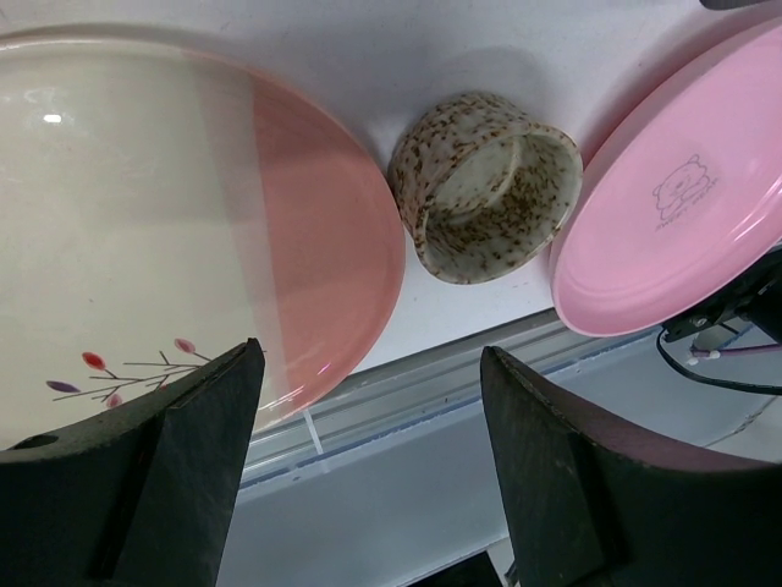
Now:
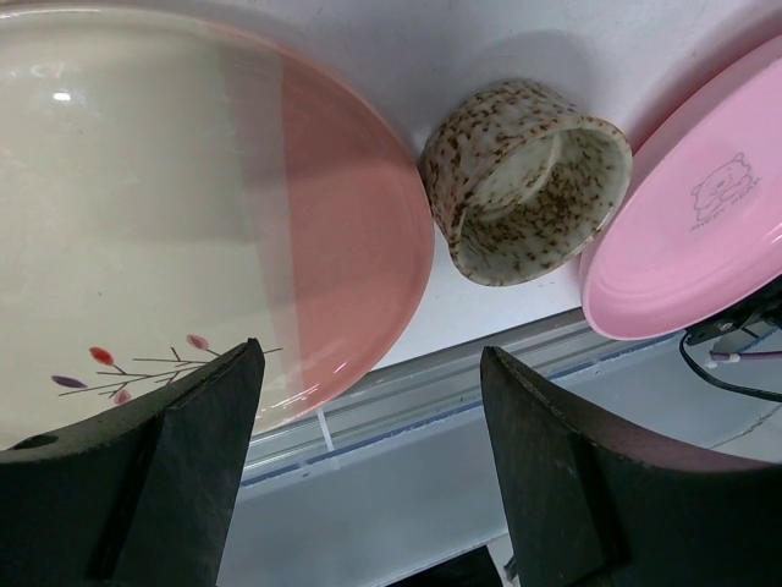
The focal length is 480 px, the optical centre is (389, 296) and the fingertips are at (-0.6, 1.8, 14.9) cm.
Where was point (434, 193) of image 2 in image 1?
[401, 198]
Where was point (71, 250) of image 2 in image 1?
[63, 259]
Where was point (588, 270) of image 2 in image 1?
[555, 269]
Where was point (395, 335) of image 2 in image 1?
[374, 337]
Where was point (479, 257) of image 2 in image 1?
[447, 257]
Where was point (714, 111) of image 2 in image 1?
[658, 116]
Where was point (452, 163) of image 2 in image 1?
[415, 169]
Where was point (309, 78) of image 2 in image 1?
[278, 95]
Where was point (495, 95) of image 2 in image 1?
[453, 107]
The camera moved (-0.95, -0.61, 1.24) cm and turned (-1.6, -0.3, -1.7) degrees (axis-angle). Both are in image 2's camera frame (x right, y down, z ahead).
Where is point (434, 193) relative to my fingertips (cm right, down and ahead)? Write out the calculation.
In image 1: (401, 198)
Lens distortion: small
With the camera's turn undone = (401, 198) rotated by (1.6, 0.3, 1.7) degrees = (407, 184)
Shift in x = 407 - 434 = -27 px
Pixels from centre = 407 - 389 = 18 px
Depth = (focal length * move right - pixels from centre * move ahead) / shift = (480 * (-0.95) - 18 * 1.24) / (-27) = (-456 - 22.32) / (-27) = -478.32 / (-27) = 17.7 cm
Right of the camera = (x - centre x) * depth / focal length = (434 - 389) * 17.7 / 480 = 1.7 cm
Down from the camera = (y - centre y) * depth / focal length = (193 - 296) * 17.7 / 480 = -3.8 cm
Offset = (right, down, depth) - fingertips = (1.7, -3.8, 17.7) - (-0.6, 1.8, 14.9) = (2.3, -5.6, 2.8) cm
Between the fingers? no
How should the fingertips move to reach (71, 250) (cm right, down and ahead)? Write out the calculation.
In image 1: (63, 259)
Lens distortion: small
With the camera's turn undone = (63, 259) rotated by (1.6, 0.3, 1.7) degrees = (67, 236)
Shift in y = 236 - 250 = -14 px
Pixels from centre = 236 - 296 = -60 px
Depth = (focal length * move down - pixels from centre * move ahead) / shift = (480 * (-0.61) - (-60) * 1.24) / (-14) = (-292.8 - (-74.4)) / (-14) = -218.4 / (-14) = 15.6 cm
Right of the camera: about -10.5 cm
Down from the camera: about -1.5 cm
Offset = (right, down, depth) - fingertips = (-10.5, -1.5, 15.6) - (-0.6, 1.8, 14.9) = (-9.9, -3.3, 0.7) cm
Between the fingers? no
